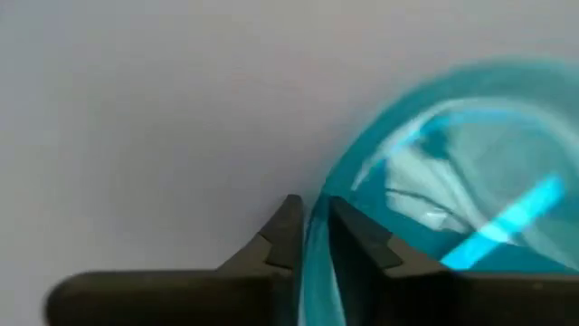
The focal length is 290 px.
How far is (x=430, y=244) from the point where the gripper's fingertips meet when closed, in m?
0.046

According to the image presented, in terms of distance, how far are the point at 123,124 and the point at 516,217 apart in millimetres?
146

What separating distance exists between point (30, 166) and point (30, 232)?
2.0 cm

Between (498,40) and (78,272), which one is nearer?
(78,272)

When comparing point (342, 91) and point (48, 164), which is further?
point (342, 91)

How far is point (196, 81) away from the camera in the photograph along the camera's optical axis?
90mm

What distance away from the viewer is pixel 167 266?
0.097 metres

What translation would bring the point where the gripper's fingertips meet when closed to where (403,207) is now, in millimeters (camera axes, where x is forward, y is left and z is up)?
(1, -32, 1)

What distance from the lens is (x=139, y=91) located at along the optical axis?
0.282 ft

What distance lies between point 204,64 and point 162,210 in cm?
4.7

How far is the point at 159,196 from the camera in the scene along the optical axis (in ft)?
0.297

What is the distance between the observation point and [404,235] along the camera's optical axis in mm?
111

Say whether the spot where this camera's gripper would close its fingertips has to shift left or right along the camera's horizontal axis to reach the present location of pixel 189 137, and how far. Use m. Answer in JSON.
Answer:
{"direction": "left", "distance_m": 0.042}

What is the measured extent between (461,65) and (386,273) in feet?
0.307

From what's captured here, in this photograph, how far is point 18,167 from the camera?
0.081 metres

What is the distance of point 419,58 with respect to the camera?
111mm

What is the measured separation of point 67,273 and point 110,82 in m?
0.060

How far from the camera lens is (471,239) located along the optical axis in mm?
114

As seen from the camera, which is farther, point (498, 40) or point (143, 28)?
point (498, 40)

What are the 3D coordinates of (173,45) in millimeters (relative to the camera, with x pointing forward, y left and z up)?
(86, 34, 34)

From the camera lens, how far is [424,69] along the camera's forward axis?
0.112 meters

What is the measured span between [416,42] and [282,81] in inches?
2.13

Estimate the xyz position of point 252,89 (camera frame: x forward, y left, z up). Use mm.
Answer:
(95, 12, 23)

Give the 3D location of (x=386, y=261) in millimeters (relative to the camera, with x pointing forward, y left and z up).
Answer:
(62, -21, -21)

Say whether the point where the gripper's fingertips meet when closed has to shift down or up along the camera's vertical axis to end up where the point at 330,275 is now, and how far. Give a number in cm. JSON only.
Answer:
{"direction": "down", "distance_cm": 2.5}
